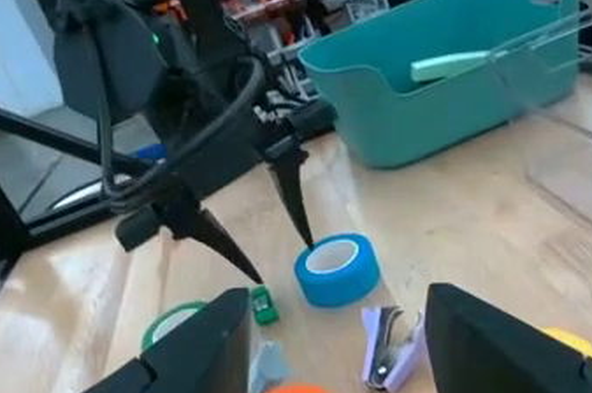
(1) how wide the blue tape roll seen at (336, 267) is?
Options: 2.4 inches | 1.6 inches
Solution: 2.4 inches
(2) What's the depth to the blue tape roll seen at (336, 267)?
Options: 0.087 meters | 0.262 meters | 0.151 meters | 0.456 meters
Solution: 0.456 meters
